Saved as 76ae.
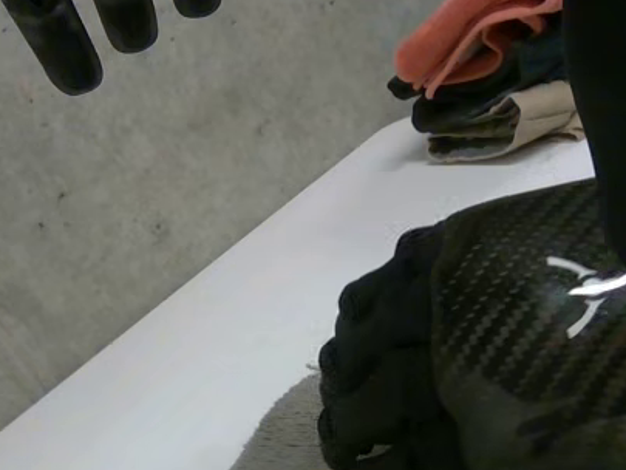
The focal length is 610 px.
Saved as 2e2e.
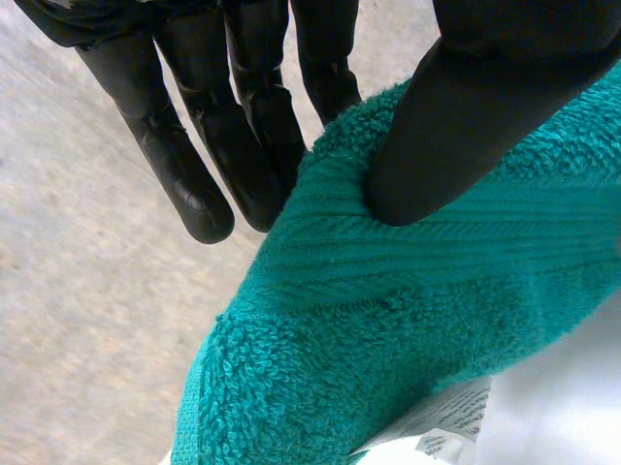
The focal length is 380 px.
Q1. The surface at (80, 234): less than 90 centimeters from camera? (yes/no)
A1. Yes

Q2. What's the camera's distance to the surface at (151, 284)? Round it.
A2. That's 65 centimeters.

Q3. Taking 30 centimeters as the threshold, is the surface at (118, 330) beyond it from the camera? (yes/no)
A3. Yes

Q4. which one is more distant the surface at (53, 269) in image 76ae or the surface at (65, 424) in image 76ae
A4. My answer is the surface at (53, 269) in image 76ae.

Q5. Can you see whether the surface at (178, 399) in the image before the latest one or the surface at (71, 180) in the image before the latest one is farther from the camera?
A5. The surface at (71, 180) in the image before the latest one sits farther back.

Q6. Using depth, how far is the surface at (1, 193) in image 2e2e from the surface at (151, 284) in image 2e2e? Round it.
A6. approx 26 centimeters

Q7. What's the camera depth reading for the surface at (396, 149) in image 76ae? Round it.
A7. Somewhere near 83 centimeters.

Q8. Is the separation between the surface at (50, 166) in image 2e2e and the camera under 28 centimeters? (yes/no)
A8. No

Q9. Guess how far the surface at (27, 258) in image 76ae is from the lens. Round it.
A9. 64 centimeters, roughly.

